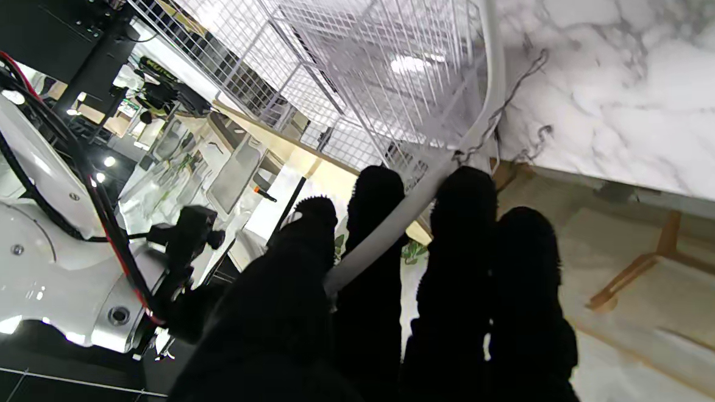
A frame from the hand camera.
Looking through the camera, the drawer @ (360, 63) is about 52 cm away.
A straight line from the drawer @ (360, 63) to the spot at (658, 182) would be 41 cm long.
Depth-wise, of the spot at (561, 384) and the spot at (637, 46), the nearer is the spot at (561, 384).
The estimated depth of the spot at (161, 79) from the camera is 203 cm.
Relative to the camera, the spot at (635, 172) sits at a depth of 39 cm.
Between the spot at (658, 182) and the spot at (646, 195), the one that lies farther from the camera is the spot at (646, 195).
